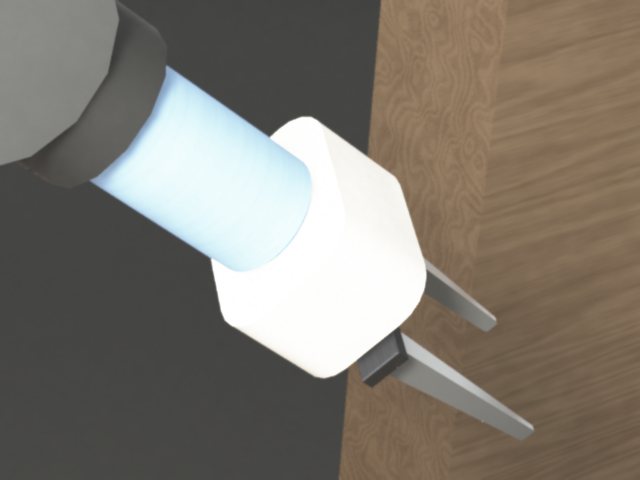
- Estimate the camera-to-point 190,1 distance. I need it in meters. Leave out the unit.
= 3.40
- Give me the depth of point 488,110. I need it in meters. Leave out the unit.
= 1.43
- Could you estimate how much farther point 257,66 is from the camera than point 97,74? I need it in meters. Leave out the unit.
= 2.59
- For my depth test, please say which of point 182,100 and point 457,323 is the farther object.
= point 457,323
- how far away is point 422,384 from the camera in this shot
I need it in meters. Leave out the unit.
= 0.72
